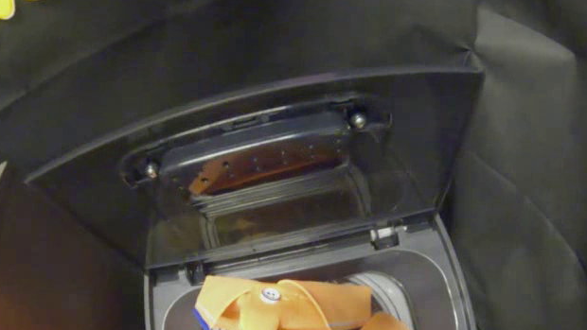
Give me the range from the camera to the small grey top-loading washing machine near (x=448, y=315). Report lengths in cm. Number only. 26.6
Which one is more distant from the lens: pixel (x=293, y=205) or pixel (x=395, y=78)? pixel (x=293, y=205)
Say which is more distant from the camera: pixel (x=335, y=35) or pixel (x=49, y=301). pixel (x=335, y=35)
Please determine how far apart the small grey top-loading washing machine near (x=448, y=315) and pixel (x=395, y=78) are. Report lengths in cm. Number only. 27.4
